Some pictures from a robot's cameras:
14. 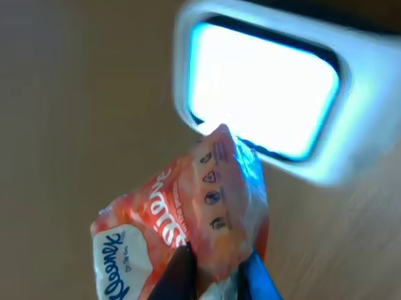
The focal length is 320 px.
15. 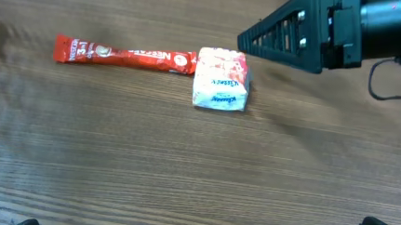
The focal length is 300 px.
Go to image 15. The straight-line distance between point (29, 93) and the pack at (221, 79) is 18 cm.
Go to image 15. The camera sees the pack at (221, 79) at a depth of 30 cm.
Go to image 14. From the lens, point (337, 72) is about 14 cm away.
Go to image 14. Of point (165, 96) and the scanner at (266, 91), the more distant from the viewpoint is point (165, 96).
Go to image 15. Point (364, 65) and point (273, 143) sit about 23 cm from each other.
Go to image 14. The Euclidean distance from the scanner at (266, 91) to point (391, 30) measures 8 cm.
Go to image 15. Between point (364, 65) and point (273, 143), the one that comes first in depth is point (273, 143).
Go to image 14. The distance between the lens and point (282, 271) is 35 cm.
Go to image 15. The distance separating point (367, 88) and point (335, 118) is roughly 9 cm.
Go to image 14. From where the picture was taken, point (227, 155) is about 10 cm away.
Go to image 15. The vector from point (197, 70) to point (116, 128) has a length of 10 cm.
